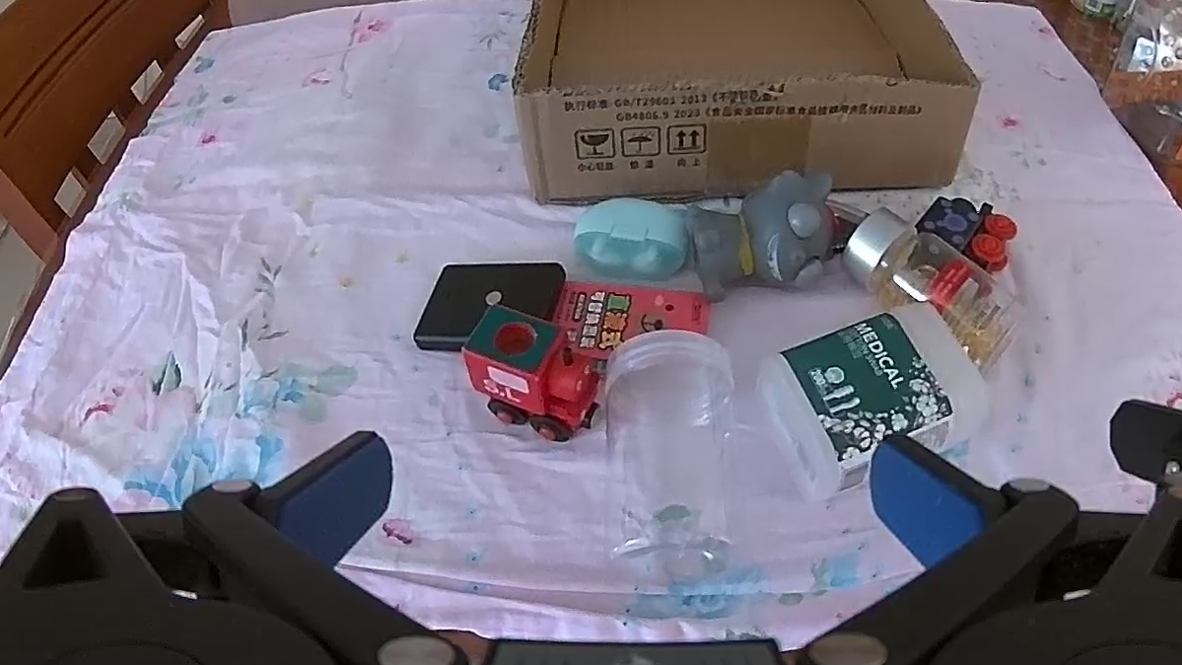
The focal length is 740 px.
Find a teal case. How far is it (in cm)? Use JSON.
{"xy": [631, 238], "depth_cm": 36.4}
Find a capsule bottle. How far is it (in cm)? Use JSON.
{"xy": [938, 285], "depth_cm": 31.5}
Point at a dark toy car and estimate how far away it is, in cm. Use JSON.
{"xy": [967, 224], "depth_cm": 36.0}
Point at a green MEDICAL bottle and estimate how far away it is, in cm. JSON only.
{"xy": [872, 395], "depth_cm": 27.7}
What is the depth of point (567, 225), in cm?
40.0
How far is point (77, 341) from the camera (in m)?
0.343
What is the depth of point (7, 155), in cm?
41.1
